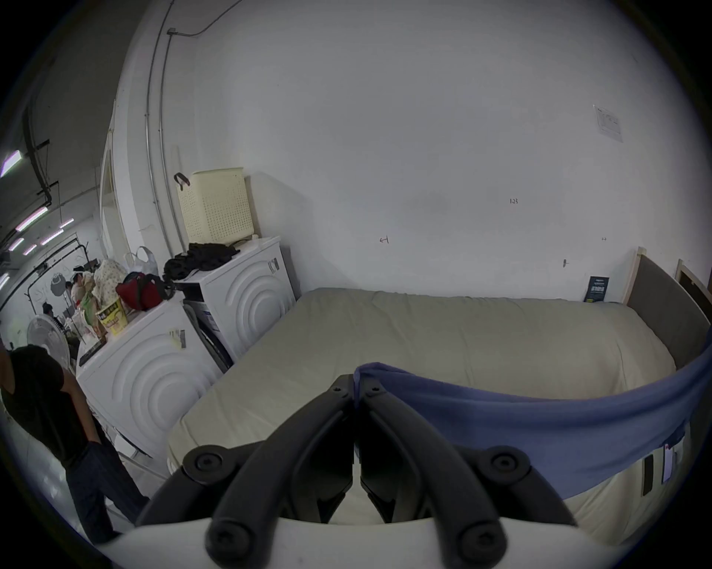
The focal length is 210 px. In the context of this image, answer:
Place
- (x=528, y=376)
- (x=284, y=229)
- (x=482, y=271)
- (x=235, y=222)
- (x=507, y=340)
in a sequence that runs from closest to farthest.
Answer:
(x=528, y=376), (x=507, y=340), (x=482, y=271), (x=235, y=222), (x=284, y=229)

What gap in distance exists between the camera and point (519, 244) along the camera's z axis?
0.80 meters

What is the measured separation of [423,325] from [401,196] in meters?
0.60

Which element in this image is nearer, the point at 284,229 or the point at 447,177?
the point at 447,177

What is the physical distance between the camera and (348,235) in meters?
1.13

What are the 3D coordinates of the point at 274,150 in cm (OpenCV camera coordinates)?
(-49.0, -80.8, 103.2)

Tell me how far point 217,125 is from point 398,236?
1575mm

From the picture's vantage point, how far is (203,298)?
73.0 cm

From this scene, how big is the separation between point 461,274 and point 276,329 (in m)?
0.94

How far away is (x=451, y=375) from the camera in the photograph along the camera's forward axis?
1.871ft

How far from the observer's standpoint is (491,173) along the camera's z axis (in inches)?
28.41

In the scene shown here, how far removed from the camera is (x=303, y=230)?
1221mm

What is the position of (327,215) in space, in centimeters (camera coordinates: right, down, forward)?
(-15.8, -38.6, 112.2)

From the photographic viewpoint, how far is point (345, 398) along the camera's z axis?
3.28 inches

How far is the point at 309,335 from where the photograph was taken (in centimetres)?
85.8

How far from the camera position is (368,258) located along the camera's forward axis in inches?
45.30

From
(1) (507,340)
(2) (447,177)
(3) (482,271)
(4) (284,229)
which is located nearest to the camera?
(1) (507,340)

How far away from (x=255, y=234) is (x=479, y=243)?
1377 mm

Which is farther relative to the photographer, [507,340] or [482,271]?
[482,271]

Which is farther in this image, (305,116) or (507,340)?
(305,116)

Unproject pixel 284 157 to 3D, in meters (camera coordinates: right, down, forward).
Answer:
(-0.418, -0.741, 1.038)

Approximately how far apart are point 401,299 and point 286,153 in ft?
3.41

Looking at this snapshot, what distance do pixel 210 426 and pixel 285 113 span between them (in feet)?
4.93
